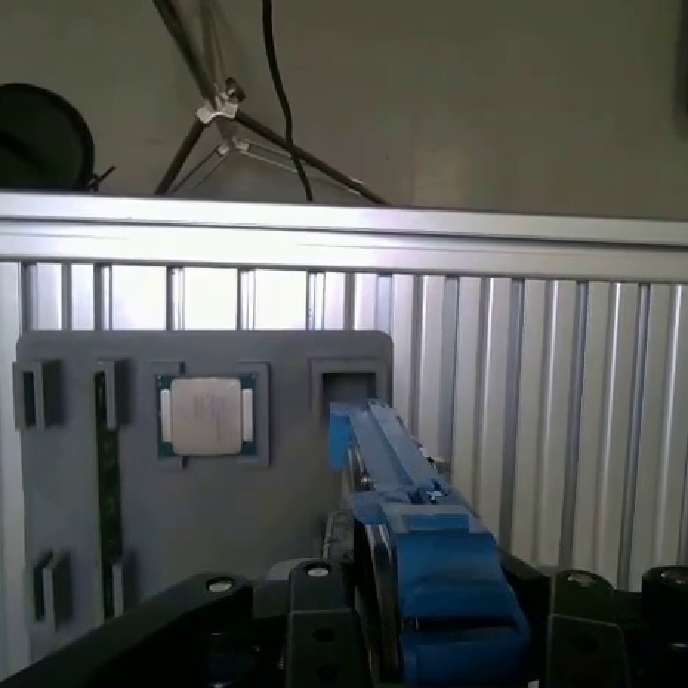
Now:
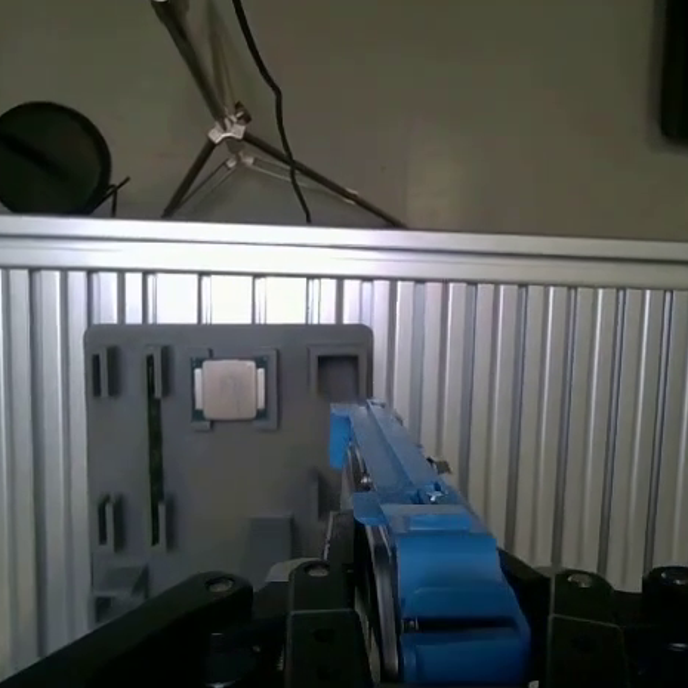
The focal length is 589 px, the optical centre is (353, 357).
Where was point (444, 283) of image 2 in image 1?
[482, 278]
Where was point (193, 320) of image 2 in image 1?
[160, 325]
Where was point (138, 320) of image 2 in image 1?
[89, 325]
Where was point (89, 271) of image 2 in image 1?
[26, 262]
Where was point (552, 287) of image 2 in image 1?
[618, 284]
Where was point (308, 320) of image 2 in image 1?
[309, 325]
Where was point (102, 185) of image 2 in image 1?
[84, 176]
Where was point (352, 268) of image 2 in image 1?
[366, 259]
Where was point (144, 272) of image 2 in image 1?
[97, 264]
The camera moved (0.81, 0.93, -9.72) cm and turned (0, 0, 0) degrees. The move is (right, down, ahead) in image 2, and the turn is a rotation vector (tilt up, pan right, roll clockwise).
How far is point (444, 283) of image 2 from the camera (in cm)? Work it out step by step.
Match in image 1: (482, 278)
Lens distortion: small
With the camera's turn undone = (482, 278) rotated by (0, 0, 0) degrees = (482, 278)
Parallax in x = 482 - 444 = 38 px
Pixels from centre = 482 - 353 = 129 px
Depth = (focal length · move right - pixels from centre · move ahead) / parallax = (589 · 0.81 - 129 · (-9.72)) / 38 = (477.09 - (-1253.88)) / 38 = 1730.97 / 38 = 45.6 cm
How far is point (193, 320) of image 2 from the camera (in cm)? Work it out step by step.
Match in image 1: (160, 325)
Lens distortion: small
With the camera's turn undone = (160, 325) rotated by (0, 0, 0) degrees = (160, 325)
Parallax in x = 160 - 193 = -33 px
Pixels from centre = 160 - 353 = -193 px
Depth = (focal length · move right - pixels from centre · move ahead) / parallax = (589 · 0.81 - (-193) · (-9.72)) / (-33) = (477.09 - 1875.96) / (-33) = -1398.87 / (-33) = 42.4 cm
